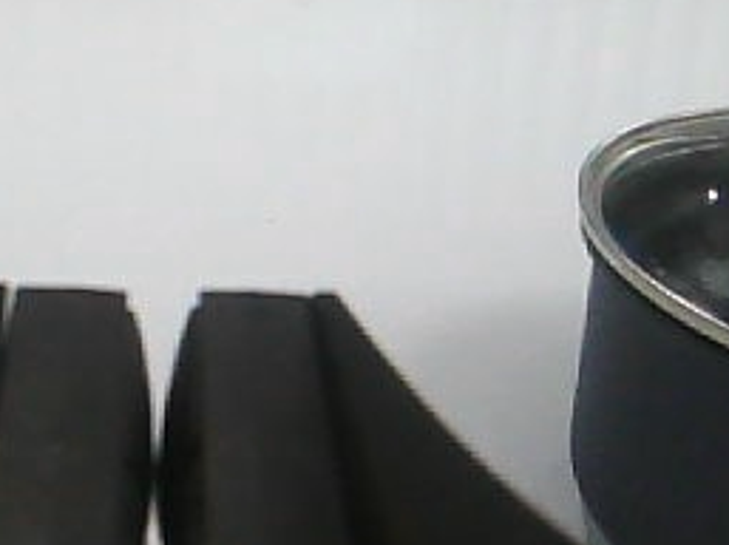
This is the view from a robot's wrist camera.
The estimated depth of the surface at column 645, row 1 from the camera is 85 centimeters.
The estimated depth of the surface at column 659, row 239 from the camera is 39 centimeters.
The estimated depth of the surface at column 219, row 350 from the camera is 11 centimeters.
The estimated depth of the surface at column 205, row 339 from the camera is 11 centimeters.
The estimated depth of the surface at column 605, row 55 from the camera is 76 centimeters.
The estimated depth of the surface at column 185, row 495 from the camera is 10 centimeters.
